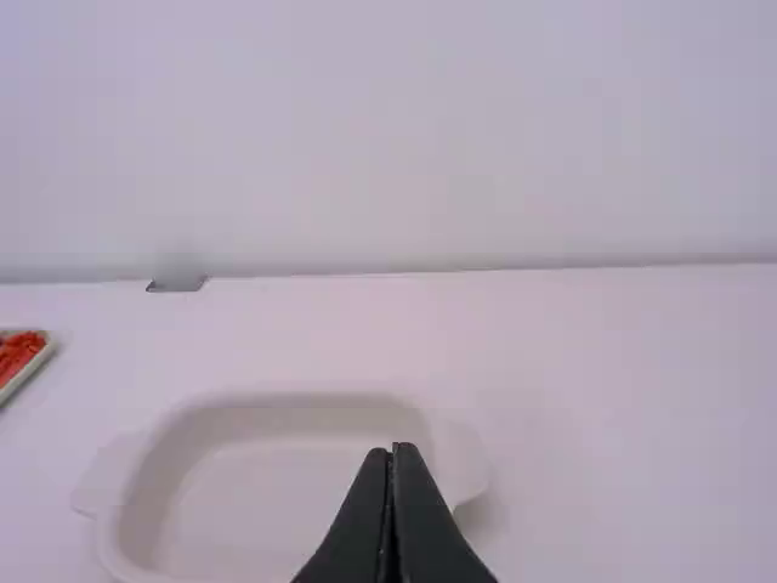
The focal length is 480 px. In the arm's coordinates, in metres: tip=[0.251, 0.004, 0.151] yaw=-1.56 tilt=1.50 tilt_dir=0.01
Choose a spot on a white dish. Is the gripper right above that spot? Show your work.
White dish: at (231, 494)
Going straight down, the gripper lands: below the picture
Gap right in the picture ≈ -0.110 m
Gap up in the picture ≈ 0.139 m
Picture right, in the arm's axes = (cos(yaw), sin(yaw)) = (cos(-1.56), sin(-1.56)) = (0.011, -1.000)
Picture up, in the arm's axes = (-sin(yaw), cos(yaw)) = (1.000, 0.011)
Move = gap right · picture right + gap up · picture up = -0.110 · (0.011, -1.000) + 0.139 · (1.000, 0.011) = (0.138, 0.112) m
Target = tip + move = (0.251, 0.004) + (0.138, 0.112) = (0.389, 0.116) m
Length of the move = √(0.138² + 0.112²) = 0.178 m
Lined up (within 0.02 m)? 0.178 ≥ 0.02, so no
